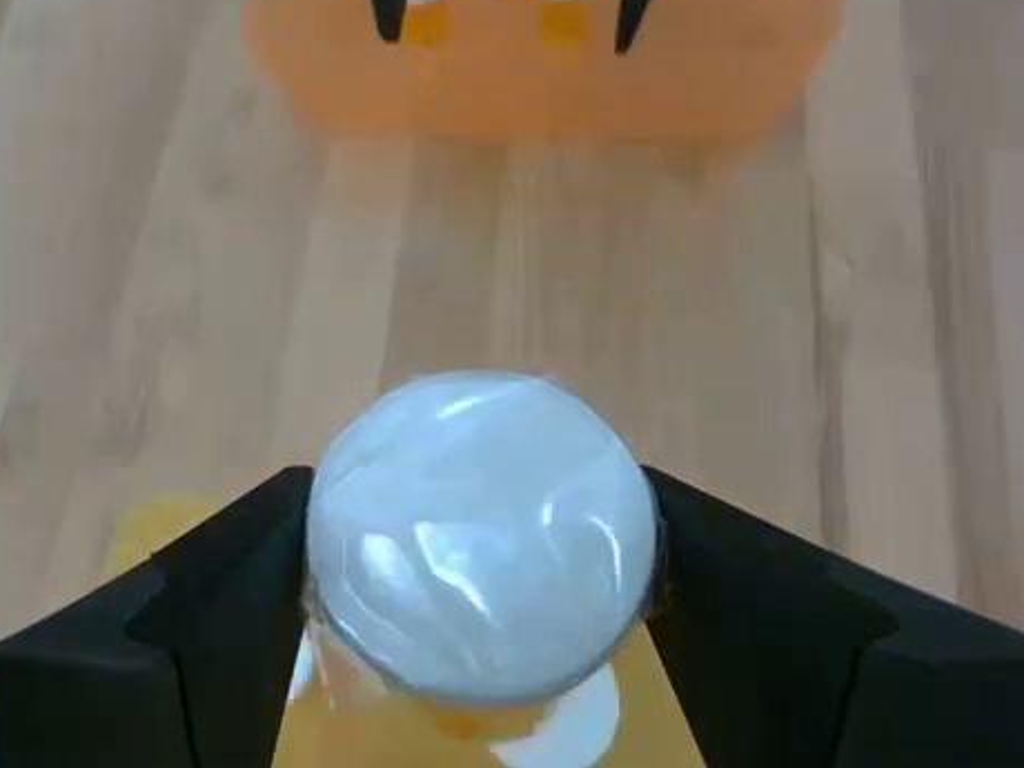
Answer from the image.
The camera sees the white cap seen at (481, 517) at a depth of 9 cm.
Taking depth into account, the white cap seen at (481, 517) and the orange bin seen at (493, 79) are 27 cm apart.
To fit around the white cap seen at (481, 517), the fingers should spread 4 cm.
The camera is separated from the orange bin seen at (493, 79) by 32 cm.
